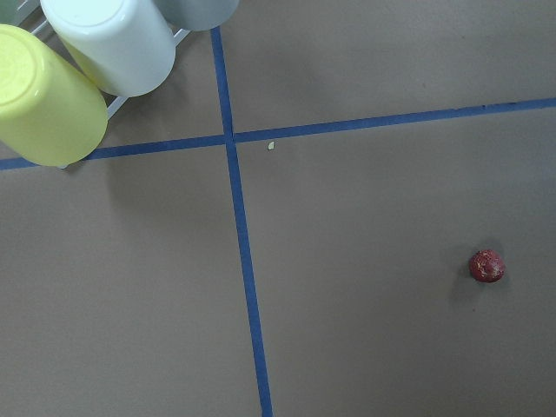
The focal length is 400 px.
Does the spot at (444, 158) sit beyond the 0.21 metres mark from the camera? Reply YES or NO.
Answer: YES
What's the distance to the spot at (493, 397) from the camera position?
Answer: Around 0.387 metres
What is the depth value of the spot at (189, 175)?
Answer: Around 0.386 metres
